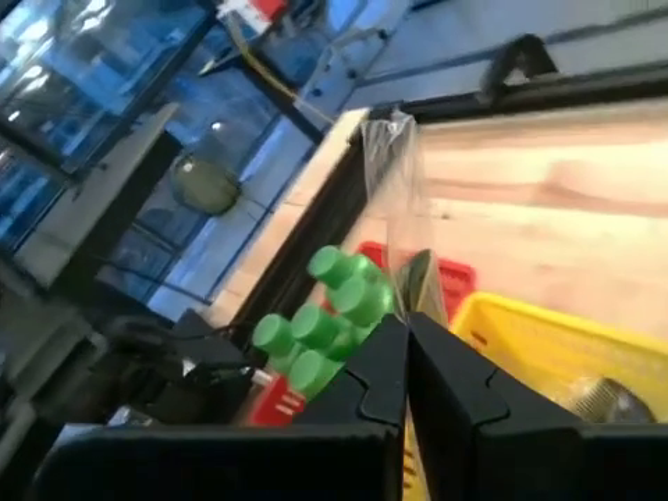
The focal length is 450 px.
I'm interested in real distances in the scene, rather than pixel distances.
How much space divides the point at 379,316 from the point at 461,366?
0.171 m

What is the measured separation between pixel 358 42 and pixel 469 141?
134.30 inches

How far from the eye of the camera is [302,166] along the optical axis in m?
2.920

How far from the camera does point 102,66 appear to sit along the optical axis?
321.0 cm

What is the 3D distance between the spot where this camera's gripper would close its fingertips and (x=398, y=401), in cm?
4.5

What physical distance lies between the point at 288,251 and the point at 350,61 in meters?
3.245

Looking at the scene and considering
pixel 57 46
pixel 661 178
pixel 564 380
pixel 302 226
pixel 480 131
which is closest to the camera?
pixel 564 380

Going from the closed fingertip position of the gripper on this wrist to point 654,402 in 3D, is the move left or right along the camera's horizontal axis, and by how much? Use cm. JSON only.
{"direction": "right", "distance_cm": 12.2}

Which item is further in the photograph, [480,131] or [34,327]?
[480,131]

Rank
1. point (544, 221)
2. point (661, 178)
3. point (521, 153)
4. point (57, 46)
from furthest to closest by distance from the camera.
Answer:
point (57, 46)
point (521, 153)
point (544, 221)
point (661, 178)

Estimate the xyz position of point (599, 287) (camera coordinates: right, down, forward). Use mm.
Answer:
(155, 22, 252)

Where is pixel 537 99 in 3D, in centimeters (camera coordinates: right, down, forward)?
(17.1, -12.6, 36.4)

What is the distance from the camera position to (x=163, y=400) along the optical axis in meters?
0.402

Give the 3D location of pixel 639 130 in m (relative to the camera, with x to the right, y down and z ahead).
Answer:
(0.209, -0.083, 0.291)

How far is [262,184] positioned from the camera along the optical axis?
3.216m

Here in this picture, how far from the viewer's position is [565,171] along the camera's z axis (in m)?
0.317

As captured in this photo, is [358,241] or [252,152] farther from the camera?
[252,152]

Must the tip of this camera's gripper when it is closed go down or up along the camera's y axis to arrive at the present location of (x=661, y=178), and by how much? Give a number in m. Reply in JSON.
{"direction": "up", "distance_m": 0.063}

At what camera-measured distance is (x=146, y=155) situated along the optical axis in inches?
32.42

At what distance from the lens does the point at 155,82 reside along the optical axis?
3.370 m

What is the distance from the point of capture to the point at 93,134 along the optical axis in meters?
3.243

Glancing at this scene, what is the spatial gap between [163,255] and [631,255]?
3439 millimetres

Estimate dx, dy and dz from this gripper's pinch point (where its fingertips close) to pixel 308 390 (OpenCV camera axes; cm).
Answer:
(-3.2, 5.2, 12.2)

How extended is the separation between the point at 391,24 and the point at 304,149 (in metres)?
1.204

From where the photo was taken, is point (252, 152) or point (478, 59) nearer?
point (478, 59)

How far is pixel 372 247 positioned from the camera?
327mm

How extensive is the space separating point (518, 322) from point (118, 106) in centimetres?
361.6
